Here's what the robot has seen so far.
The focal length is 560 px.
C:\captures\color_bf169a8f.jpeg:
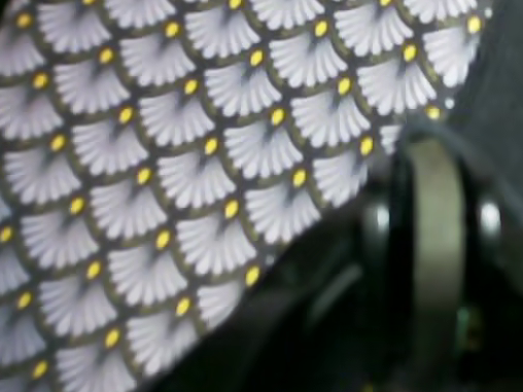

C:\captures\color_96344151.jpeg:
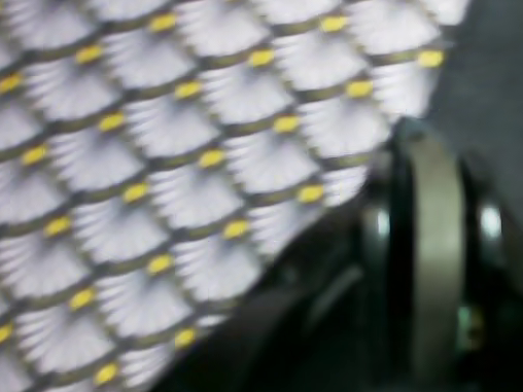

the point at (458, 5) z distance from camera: 199 mm.
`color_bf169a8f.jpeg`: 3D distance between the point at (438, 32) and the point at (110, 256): 156 mm.
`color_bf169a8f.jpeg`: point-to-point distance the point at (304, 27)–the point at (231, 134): 53 mm.
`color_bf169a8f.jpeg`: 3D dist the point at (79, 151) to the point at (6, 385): 93 mm.
